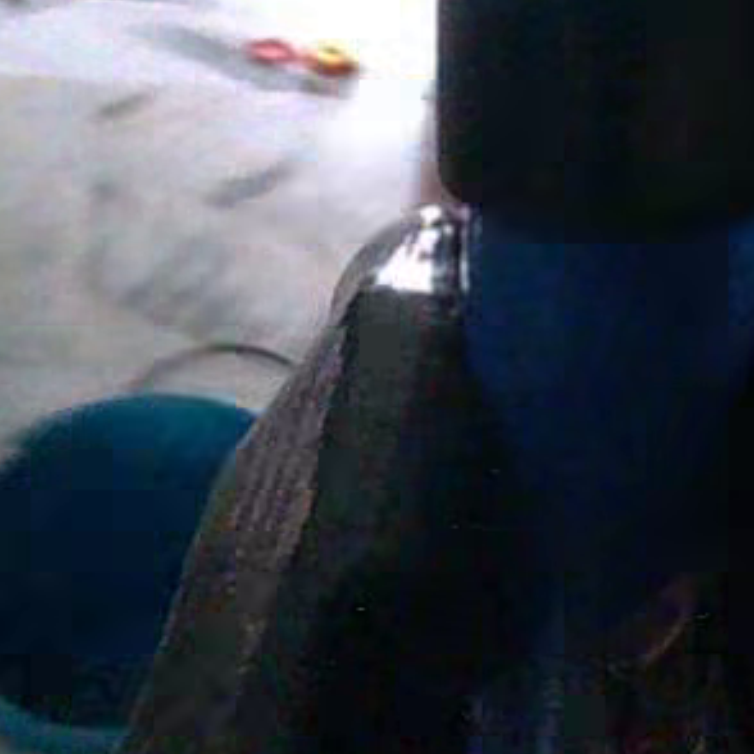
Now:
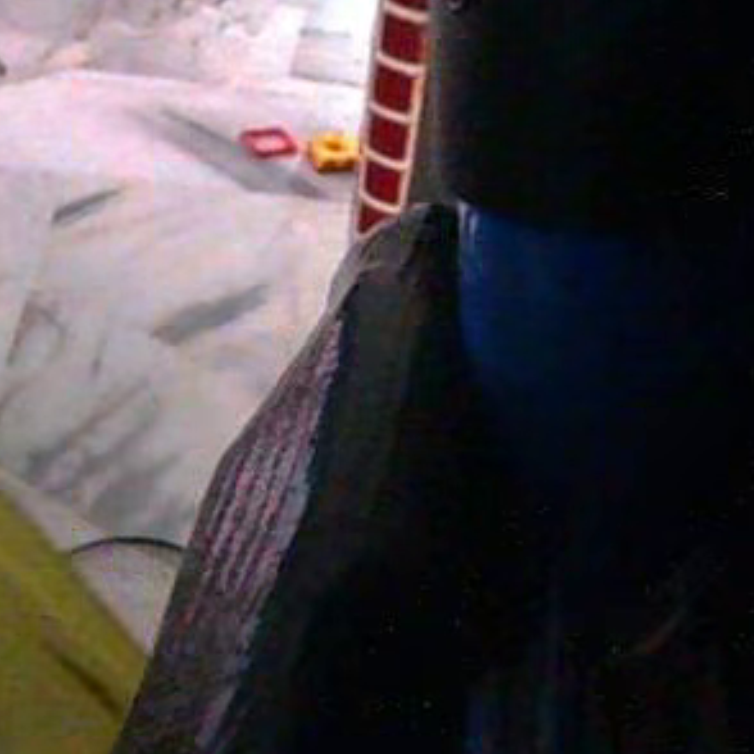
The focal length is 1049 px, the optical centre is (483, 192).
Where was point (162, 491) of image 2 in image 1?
[246, 313]
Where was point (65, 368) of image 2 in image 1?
[139, 229]
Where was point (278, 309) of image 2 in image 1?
[306, 179]
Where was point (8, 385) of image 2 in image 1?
[97, 243]
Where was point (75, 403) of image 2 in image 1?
[155, 254]
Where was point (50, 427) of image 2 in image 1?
[139, 270]
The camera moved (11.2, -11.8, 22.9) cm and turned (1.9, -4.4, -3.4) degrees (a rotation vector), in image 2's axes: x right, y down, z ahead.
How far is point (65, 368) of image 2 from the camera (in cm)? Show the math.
Match in image 1: (139, 229)
Lens distortion: small
With the camera's turn undone = (139, 229) rotated by (-1.9, 4.4, 3.4) degrees = (223, 245)
Shift in x = 223 - 65 = 158 px
Pixels from centre = 223 - 483 = -260 px
Depth = (focal length × move right - pixels from centre × move ahead) / shift = (1049 × 11.2 - (-260) × 22.9) / 158 = (11748.8 - (-5954)) / 158 = 17702.8 / 158 = 112.0 cm
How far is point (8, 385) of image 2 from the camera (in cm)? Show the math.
Match in image 1: (97, 243)
Lens distortion: small
With the camera's turn undone = (97, 243) rotated by (-1.9, 4.4, 3.4) degrees = (182, 256)
Shift in x = 182 - 8 = 174 px
Pixels from centre = 182 - 483 = -301 px
Depth = (focal length × move right - pixels from centre × move ahead) / shift = (1049 × 11.2 - (-301) × 22.9) / 174 = (11748.8 - (-6892.9)) / 174 = 18641.7 / 174 = 107.1 cm
